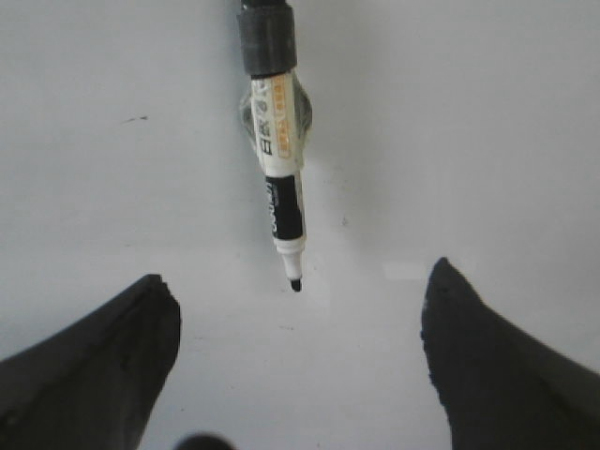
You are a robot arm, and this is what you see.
Of the spot at 177,60 and the spot at 202,275, which lies nearer to the camera?
Answer: The spot at 177,60 is nearer.
Which sits further from the lens, the spot at 279,162 or the spot at 352,201?
Answer: That would be the spot at 352,201.
how far between the spot at 279,162 and the spot at 352,201
[centimeters]
Answer: I get 5.3 centimetres.
How much distance separates the camera from the spot at 30,32? [centimeters]
Answer: Looks like 17.7 centimetres.
